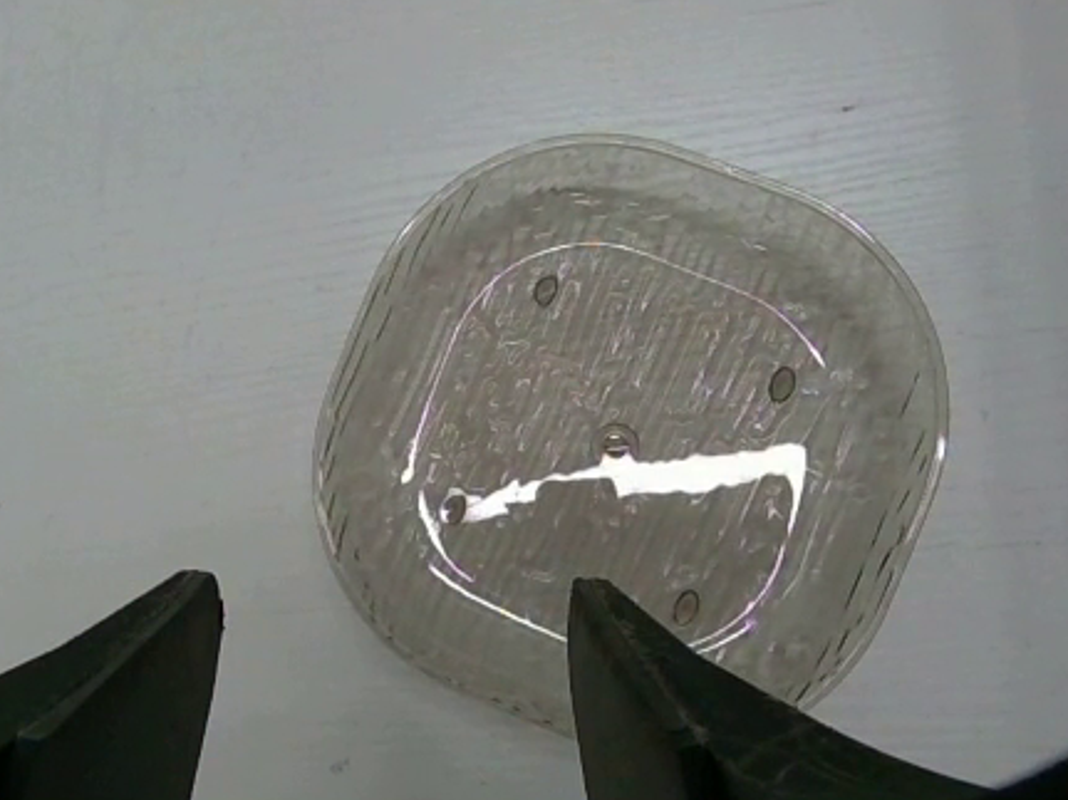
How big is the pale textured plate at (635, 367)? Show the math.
True size: about 15.0 cm
Edges: (353, 333), (907, 551)
Size in pixels = sqrt((907 - 353)^2 + (551 - 333)^2) = 595 px
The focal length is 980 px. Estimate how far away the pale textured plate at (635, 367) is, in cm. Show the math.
Distance from the camera = focal length * true size / size in pixels = 980 * 15.0 / 595 = 24.7 cm
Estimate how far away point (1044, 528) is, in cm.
24.0
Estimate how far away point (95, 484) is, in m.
0.274
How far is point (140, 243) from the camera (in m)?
0.275
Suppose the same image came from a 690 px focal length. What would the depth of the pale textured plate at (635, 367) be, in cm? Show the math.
Distance from the camera = focal length * true size / size in pixels = 690 * 15.0 / 595 = 17.4 cm
